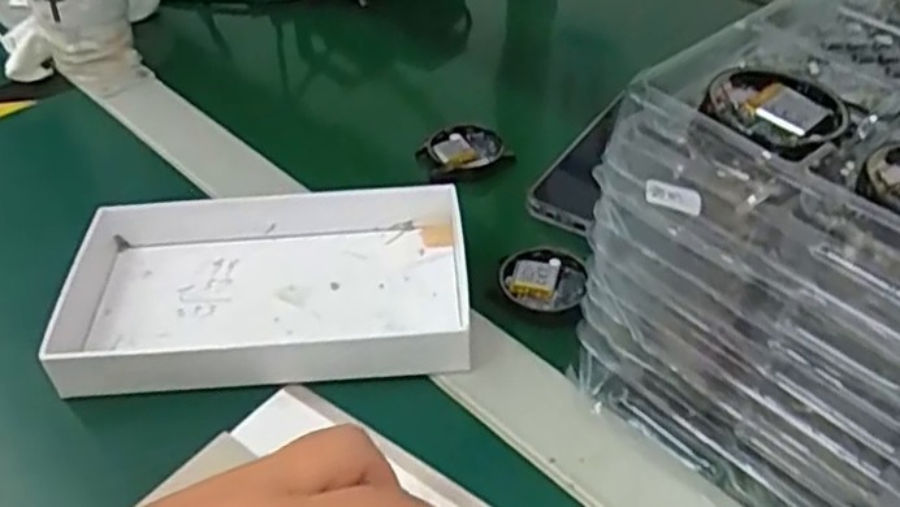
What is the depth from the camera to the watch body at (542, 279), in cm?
40.1
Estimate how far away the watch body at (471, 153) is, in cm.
48.2
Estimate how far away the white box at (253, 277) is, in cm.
37.3
